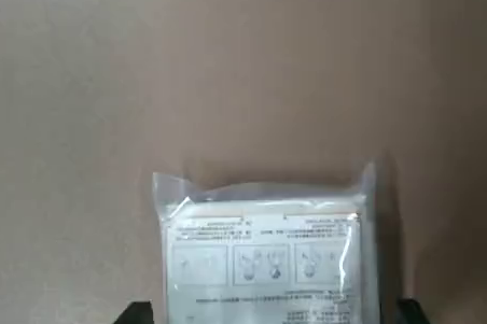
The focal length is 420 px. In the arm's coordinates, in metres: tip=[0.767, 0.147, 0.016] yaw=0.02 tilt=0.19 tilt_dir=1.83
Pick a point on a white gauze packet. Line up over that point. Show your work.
White gauze packet: pixel (266, 319)
Spot straight below the gripper: (278, 304)
Offset right in the picture ≈ -0.002 m
Offset up in the picture ≈ 0.000 m
Picture right, in the arm's axes = (cos(yaw), sin(yaw)) = (cos(0.02), sin(0.02)) = (1.000, 0.020)
Picture up, in the arm's axes = (-sin(yaw), cos(yaw)) = (-0.020, 1.000)
Move = offset right * picture right + offset up * picture up = -0.002 * (1.000, 0.020) + 0.000 * (-0.020, 1.000) = (-0.002, 0.000) m
Goal = tip + move = (0.767, 0.147) + (-0.002, 0.000) = (0.765, 0.147) m
Distance to move = sqrt((-0.002)^2 + 0.000^2) = 0.002 m
Lined up before moving (within 0.02 m)? 0.002 < 0.02, so yes
